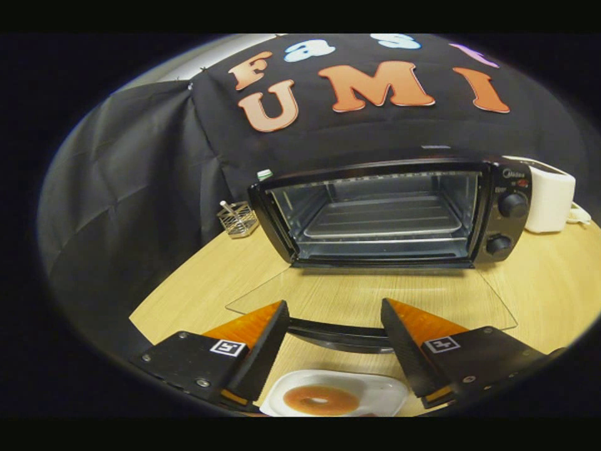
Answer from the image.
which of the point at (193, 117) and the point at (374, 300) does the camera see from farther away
The point at (193, 117)
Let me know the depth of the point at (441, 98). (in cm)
36.7 cm
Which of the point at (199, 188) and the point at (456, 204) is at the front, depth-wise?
The point at (456, 204)
